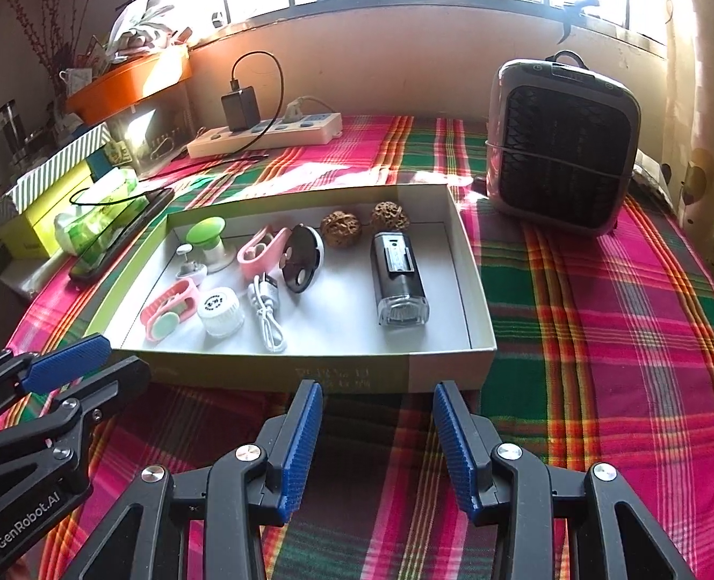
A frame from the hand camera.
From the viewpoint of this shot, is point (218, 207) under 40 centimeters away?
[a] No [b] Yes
b
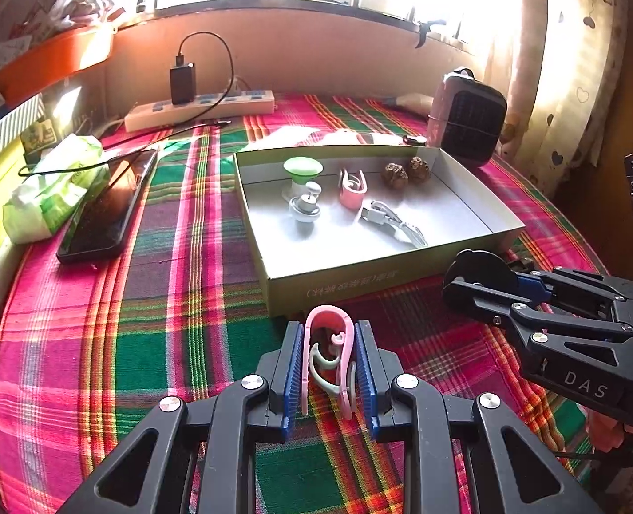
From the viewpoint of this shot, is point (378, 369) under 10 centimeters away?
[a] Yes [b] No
a
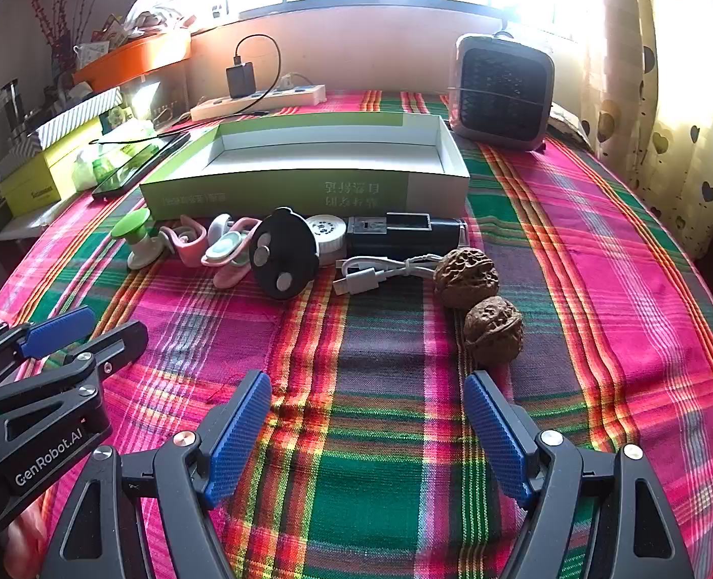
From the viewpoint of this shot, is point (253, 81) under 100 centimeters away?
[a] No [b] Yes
b
